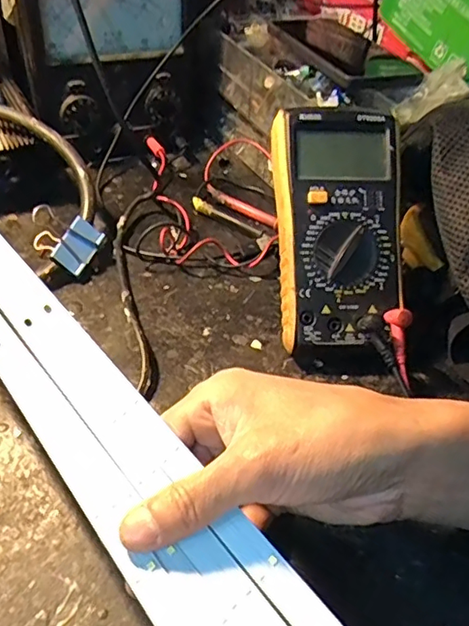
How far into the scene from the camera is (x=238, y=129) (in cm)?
57.7

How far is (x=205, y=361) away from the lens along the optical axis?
0.364 metres

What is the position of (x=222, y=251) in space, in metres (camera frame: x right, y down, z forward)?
(-0.010, -0.050, 0.442)

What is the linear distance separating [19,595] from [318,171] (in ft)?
0.999

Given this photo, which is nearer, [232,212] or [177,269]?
[177,269]

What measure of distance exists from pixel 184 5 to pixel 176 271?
26.6cm

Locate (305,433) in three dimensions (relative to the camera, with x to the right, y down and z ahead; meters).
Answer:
(0.029, 0.049, 0.220)

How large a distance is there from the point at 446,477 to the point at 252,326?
191 mm

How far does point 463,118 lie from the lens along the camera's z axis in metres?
0.371

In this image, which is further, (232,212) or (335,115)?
(232,212)

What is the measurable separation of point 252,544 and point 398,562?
0.298 ft

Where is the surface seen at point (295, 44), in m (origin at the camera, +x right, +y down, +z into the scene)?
(0.057, -0.251, 0.515)

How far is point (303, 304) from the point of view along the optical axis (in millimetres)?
358

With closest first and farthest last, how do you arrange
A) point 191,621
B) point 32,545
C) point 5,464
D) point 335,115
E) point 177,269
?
point 191,621 < point 32,545 < point 5,464 < point 335,115 < point 177,269

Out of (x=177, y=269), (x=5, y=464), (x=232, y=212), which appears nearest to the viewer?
(x=5, y=464)

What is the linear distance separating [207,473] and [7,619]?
116 mm

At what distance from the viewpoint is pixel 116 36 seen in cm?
51.1

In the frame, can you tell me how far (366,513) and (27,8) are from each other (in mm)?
473

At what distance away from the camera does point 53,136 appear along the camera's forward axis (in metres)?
0.446

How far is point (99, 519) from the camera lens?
0.234 m

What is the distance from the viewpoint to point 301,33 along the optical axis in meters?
0.720

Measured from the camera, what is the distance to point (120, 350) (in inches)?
14.33
